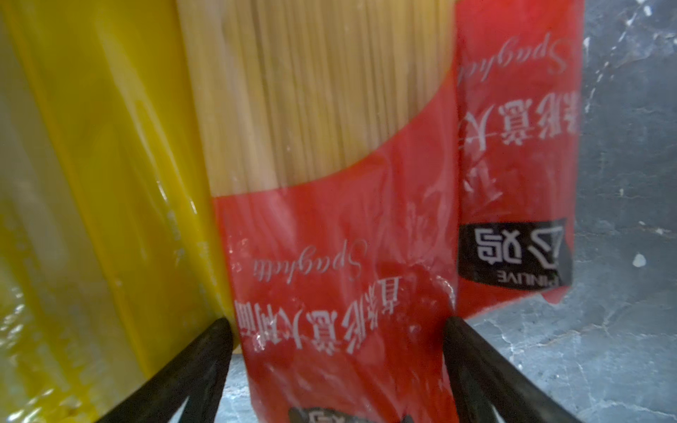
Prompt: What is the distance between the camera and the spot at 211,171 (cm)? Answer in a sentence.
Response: From the viewpoint of this photo, the spot at 211,171 is 7.2 centimeters away.

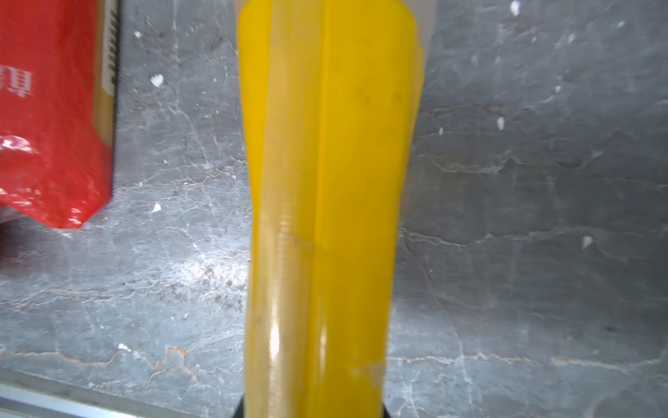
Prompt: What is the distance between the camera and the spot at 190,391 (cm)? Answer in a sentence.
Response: From the viewpoint of this photo, the spot at 190,391 is 15.5 centimeters away.

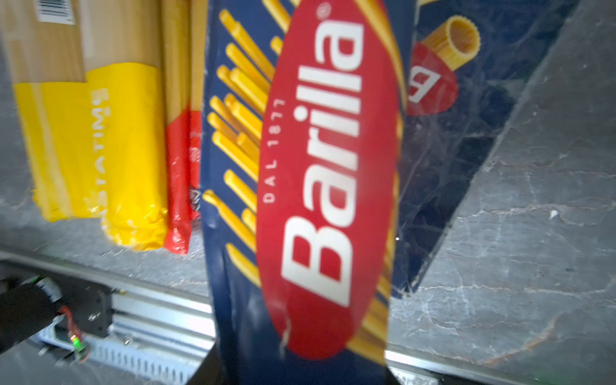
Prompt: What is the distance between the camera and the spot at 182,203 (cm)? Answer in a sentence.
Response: From the viewpoint of this photo, the spot at 182,203 is 20.6 centimeters away.

